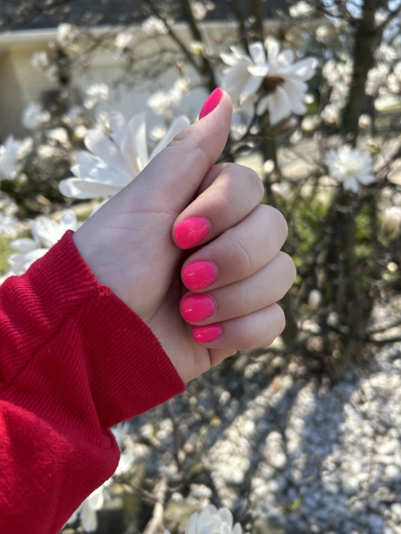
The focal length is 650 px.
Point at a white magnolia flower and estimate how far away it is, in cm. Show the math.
Position in the image: (115, 157)
Opposite edges: (63, 193), (184, 116)
Span in the image = √((184 − 63)² + (193 − 116)²) = 143 px
Physical span ≈ 7.0 cm
Depth = focal length × physical span ÷ span in the image = 650 × 7.0 ÷ 143 = 31.8 cm
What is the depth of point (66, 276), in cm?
26.7
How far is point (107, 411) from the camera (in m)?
0.27
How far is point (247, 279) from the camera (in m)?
0.30
